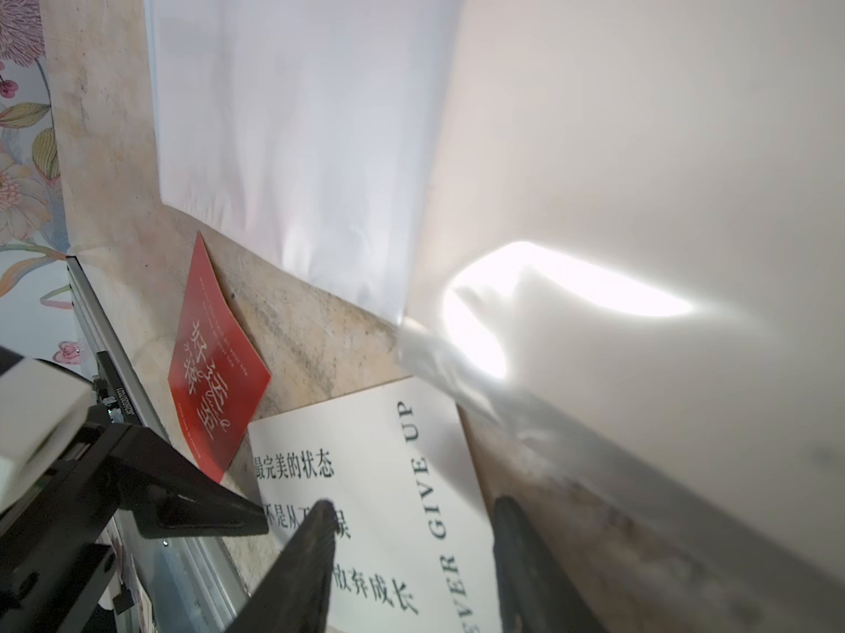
The side of the gripper that the red card at 220,375 is on is the left.
Moving straight along its axis, the tool tip reaches the level of the red card at 220,375 after 11.0 centimetres.
